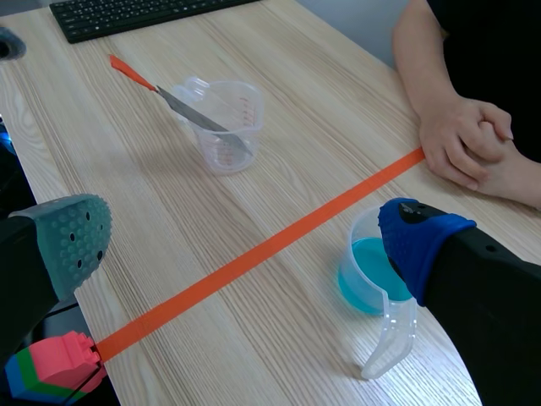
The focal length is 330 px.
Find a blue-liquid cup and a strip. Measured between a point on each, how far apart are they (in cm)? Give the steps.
Blue-liquid cup: pixel (368, 282), depth ≈ 27.9 cm
Strip: pixel (150, 320), depth ≈ 32.9 cm
Difference in the image plane ≈ 21.0 cm
Depth difference = 32.9 - 27.9 = 5.0 cm
Straight-line distance = √(difference in the image plane² + depth difference²) = √(21.0² + 5.0²) = 21.6 cm
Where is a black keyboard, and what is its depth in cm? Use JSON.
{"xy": [85, 20], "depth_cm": 59.2}
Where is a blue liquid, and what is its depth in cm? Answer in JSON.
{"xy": [368, 253], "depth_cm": 36.4}
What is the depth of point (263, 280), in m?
0.362
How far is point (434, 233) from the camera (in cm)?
8.9
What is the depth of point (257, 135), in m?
0.388
